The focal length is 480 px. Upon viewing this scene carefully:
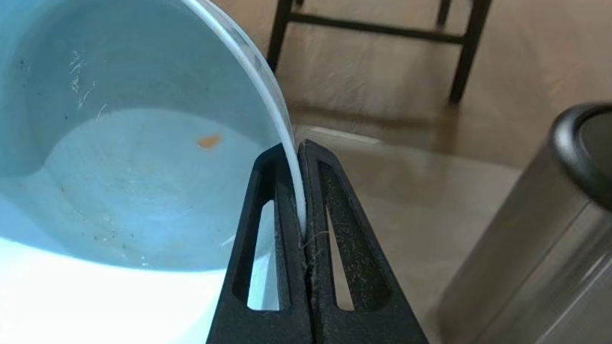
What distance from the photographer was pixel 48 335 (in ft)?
0.475

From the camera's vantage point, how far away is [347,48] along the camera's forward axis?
129.1 cm

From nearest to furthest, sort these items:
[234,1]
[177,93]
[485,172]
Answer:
[177,93], [485,172], [234,1]

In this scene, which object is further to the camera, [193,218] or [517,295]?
[517,295]

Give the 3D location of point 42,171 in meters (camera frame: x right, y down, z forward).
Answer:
(-0.093, 0.000, 0.161)

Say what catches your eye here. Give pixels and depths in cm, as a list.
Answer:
- dish (59,152): 16.1 cm

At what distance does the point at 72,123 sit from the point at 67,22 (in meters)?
0.036

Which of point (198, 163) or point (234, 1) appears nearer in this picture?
point (198, 163)

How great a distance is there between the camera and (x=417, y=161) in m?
0.969

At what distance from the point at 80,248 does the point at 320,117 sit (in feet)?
2.940

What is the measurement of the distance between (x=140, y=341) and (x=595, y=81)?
141.5cm

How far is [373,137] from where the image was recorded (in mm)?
1008

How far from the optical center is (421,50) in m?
1.311

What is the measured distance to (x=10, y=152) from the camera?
0.500 feet

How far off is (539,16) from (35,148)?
66.18 inches

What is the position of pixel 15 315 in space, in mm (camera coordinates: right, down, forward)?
(-93, 46, 143)

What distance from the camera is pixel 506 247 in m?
0.537

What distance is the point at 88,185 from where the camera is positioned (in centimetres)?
16.6
